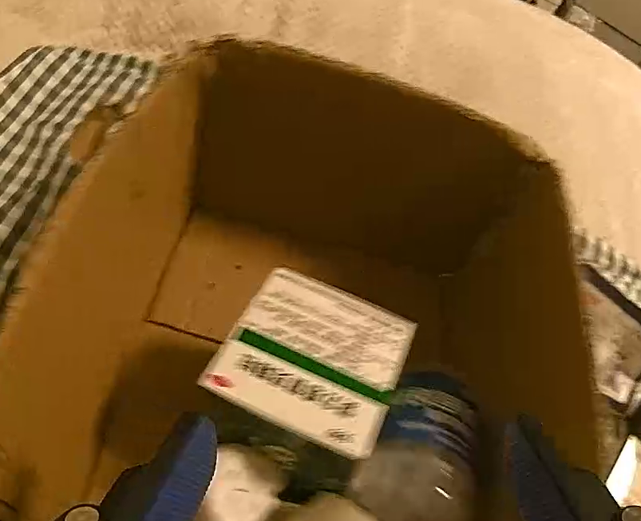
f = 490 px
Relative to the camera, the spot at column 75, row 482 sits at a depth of 19.9 cm.
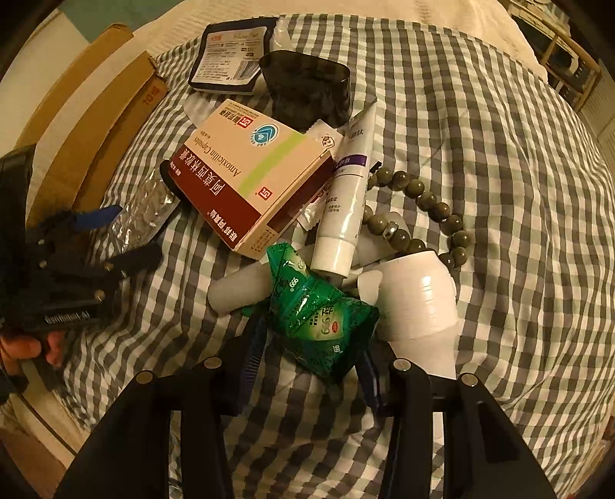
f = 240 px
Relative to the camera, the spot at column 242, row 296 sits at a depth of 12.5 cm.
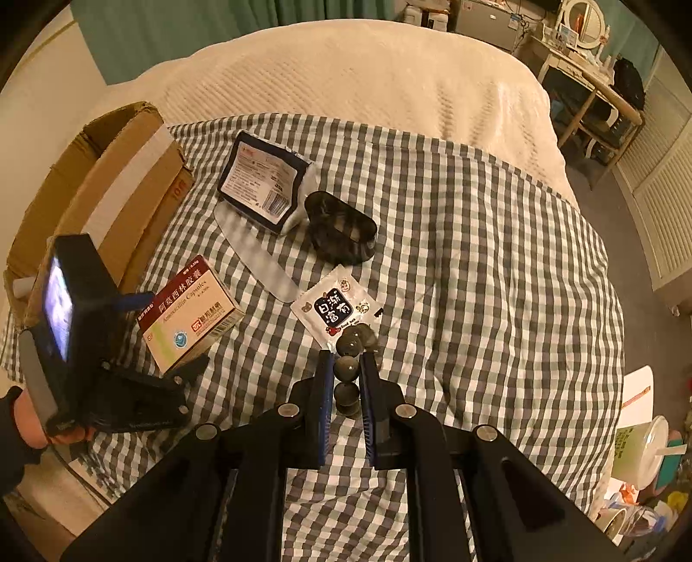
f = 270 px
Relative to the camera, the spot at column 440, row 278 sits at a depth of 22.2 cm.
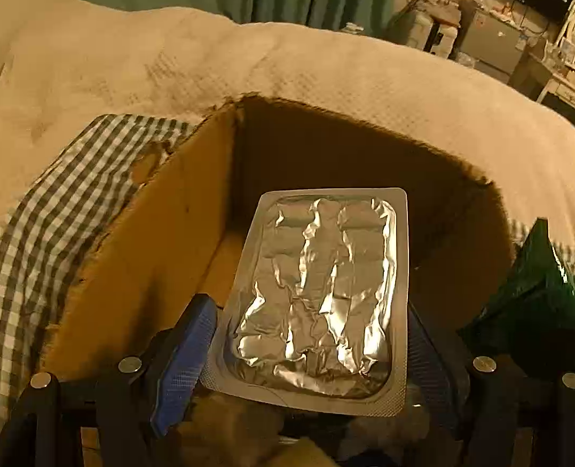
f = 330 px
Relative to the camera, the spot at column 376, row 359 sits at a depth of 9.9 cm.
